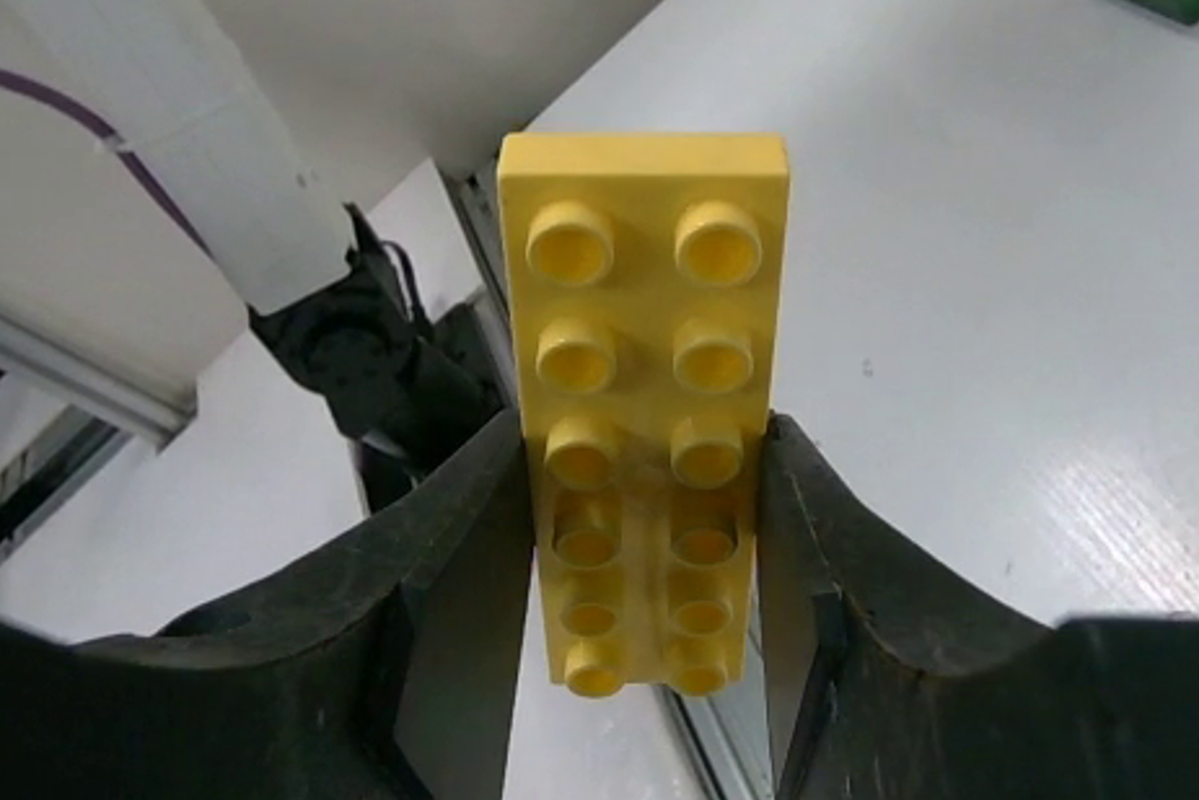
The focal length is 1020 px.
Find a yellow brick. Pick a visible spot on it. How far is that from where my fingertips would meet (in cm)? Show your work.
Where the fingertips would meet: at (645, 437), depth ≈ 14.9 cm
Yellow brick: at (643, 236), depth ≈ 11.3 cm
Forward = object depth − fingertip depth = 11.3 − 14.9 = -3.6 cm
Right of the fingertips ≈ 0.1 cm
Down from the fingertips ≈ -2.7 cm
Straight-line distance = √(forward² + right² + down²) = √((-3.6)² + 0.1² + (-2.7)²) = 4.5 cm
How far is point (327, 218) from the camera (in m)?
0.462
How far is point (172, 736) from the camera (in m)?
0.048
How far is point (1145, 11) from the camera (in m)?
0.471
